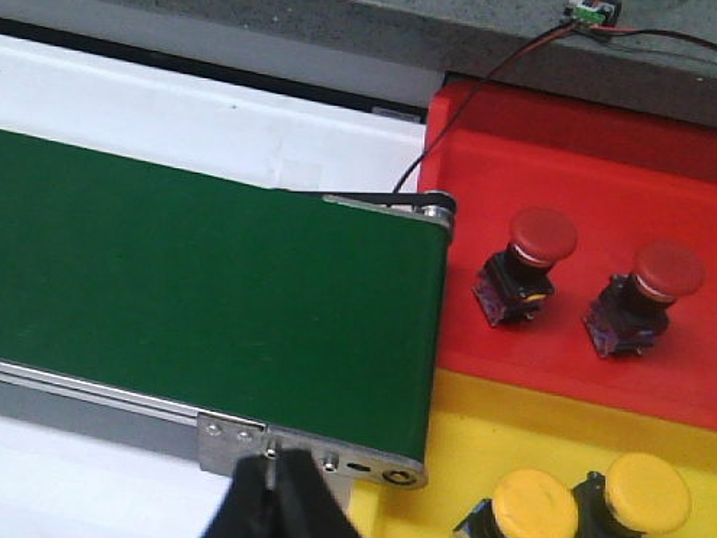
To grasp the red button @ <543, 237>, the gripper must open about 37 mm.
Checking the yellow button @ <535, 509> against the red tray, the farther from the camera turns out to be the red tray.
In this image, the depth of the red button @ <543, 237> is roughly 407 mm.
